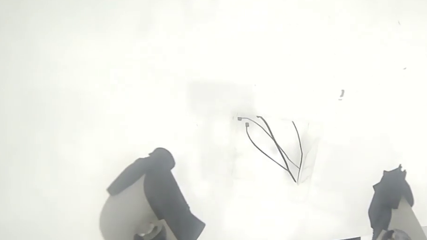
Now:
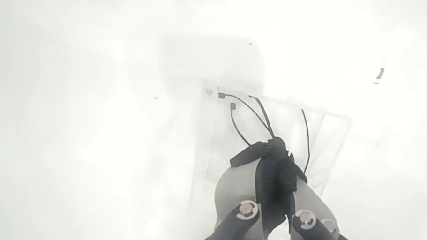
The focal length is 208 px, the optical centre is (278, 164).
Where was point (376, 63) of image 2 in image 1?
[338, 88]
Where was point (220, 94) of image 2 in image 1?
[238, 118]
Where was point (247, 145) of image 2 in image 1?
[260, 151]
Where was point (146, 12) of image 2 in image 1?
[193, 76]
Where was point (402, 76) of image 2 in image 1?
[357, 93]
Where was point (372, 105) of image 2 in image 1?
[340, 114]
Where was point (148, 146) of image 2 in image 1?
[193, 158]
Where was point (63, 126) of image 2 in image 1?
[140, 150]
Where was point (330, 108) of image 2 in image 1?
[312, 120]
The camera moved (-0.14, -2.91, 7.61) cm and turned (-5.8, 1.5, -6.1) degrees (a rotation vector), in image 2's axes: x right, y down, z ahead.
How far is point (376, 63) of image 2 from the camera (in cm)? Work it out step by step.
Same point in image 1: (338, 88)
Lens distortion: small
With the camera's turn undone = (338, 88) rotated by (5.8, -1.5, 6.1) degrees = (344, 71)
Shift in x = 344 − 376 = -32 px
Pixels from centre = 344 − 278 = 66 px
Depth = (focal length × move right − pixels from centre × move ahead) / shift = (208 × (-0.14) − 66 × 7.61) / (-32) = (-29.12 − 502.26) / (-32) = -531.38 / (-32) = 16.6 cm
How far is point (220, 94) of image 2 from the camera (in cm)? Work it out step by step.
Same point in image 1: (238, 118)
Lens distortion: small
With the camera's turn undone = (238, 118) rotated by (5.8, -1.5, 6.1) degrees = (238, 91)
Shift in x = 238 − 220 = 18 px
Pixels from centre = 238 − 278 = -40 px
Depth = (focal length × move right − pixels from centre × move ahead) / shift = (208 × (-0.14) − (-40) × 7.61) / 18 = (-29.12 − (-304.4)) / 18 = 275.28 / 18 = 15.3 cm
